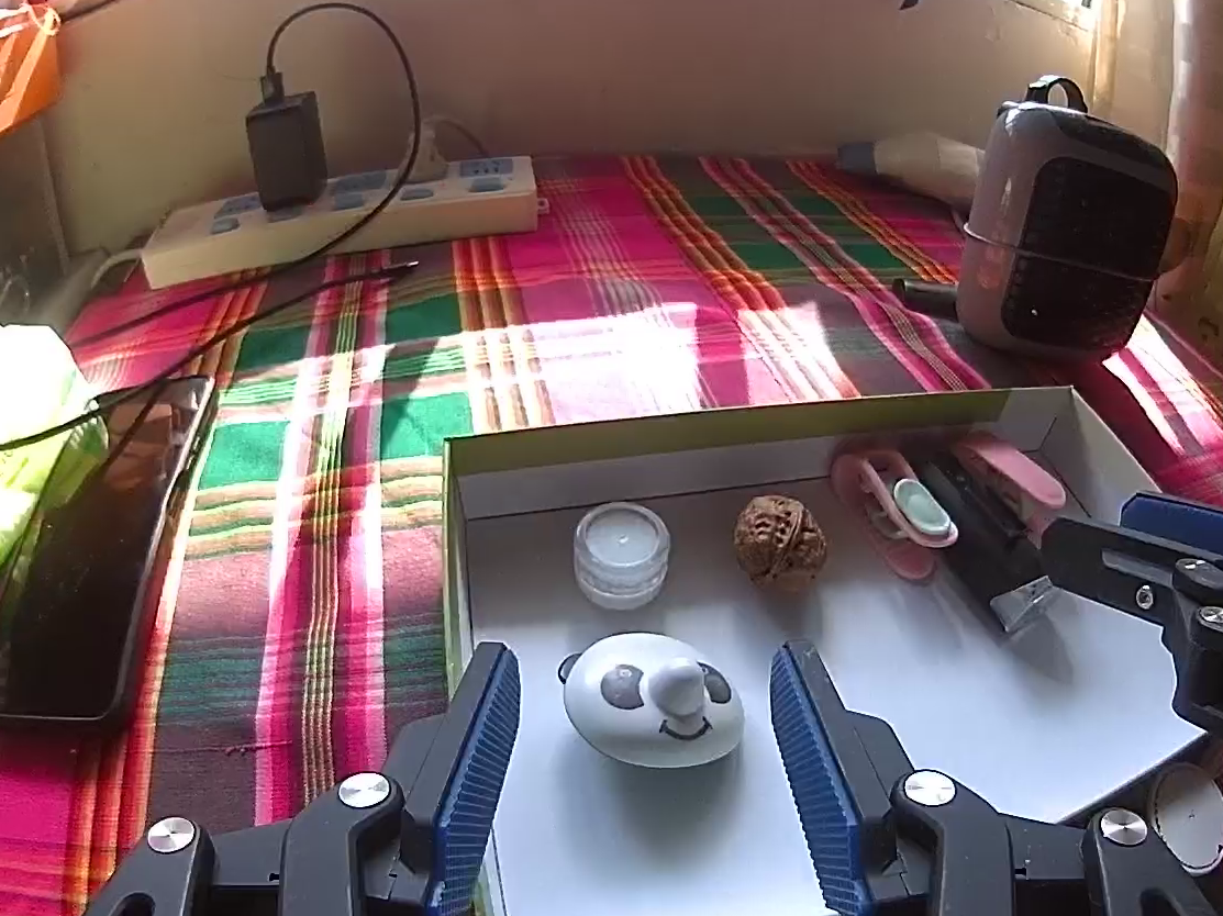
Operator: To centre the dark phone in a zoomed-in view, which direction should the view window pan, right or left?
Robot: left
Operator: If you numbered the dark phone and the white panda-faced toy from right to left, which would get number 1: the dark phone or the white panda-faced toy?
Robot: the white panda-faced toy
